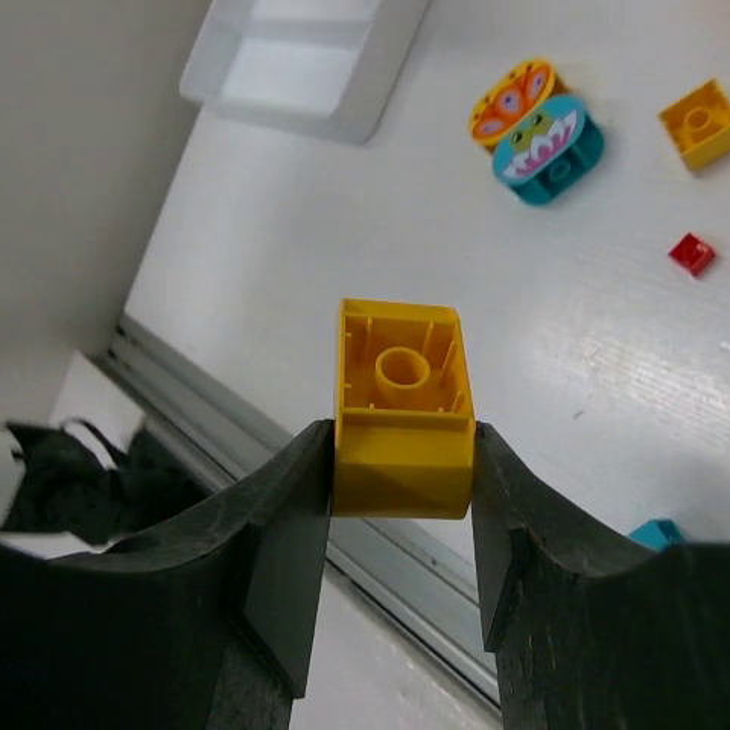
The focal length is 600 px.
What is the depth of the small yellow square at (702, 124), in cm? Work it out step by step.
Actual size ~ 3.7 cm
Edge pixels: (685, 97), (723, 156)
Apparent size = sqrt((723 - 685)**2 + (156 - 97)**2) = 70 px
Distance = focal length * actual size / apparent size = 600 * 3.7 / 70 = 31.7 cm
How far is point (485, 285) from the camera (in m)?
0.390
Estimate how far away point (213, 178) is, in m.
0.619
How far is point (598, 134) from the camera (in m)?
0.354
